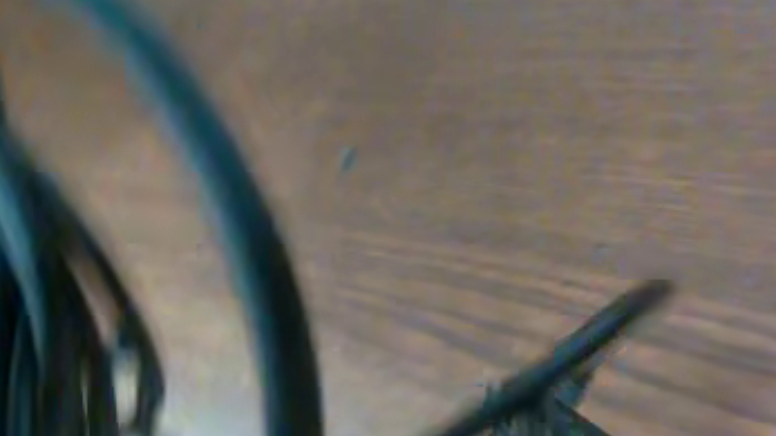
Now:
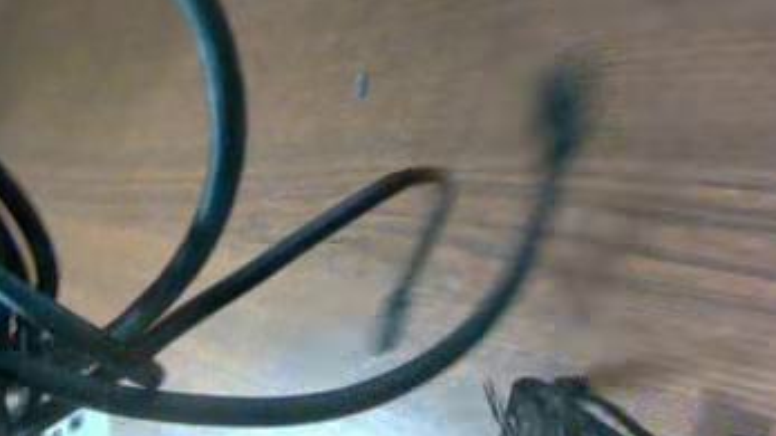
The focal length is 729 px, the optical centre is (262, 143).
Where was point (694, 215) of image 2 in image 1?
[671, 342]
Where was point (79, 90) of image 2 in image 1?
[37, 103]
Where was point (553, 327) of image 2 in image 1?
hidden
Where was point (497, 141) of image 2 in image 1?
[482, 237]
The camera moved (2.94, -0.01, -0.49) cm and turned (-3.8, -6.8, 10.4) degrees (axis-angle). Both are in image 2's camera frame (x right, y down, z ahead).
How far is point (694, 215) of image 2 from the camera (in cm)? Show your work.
Match in image 1: (671, 342)
Lens distortion: small
With the camera's turn undone = (671, 342) rotated by (3.8, 6.8, -10.4) degrees = (815, 215)
Disparity in x = 815 − 694 = 121 px
Pixels from centre = 815 − 262 = 553 px
Depth = (focal length × move right − pixels from centre × move ahead) / disparity = (729 × 2.94 − 553 × (-0.49)) / 121 = (2143.26 − (-270.97)) / 121 = 2414.23 / 121 = 20.0 cm
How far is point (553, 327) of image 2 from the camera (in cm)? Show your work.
Match in image 1: hidden, so can't triangulate
Depth ≈ 22.5 cm
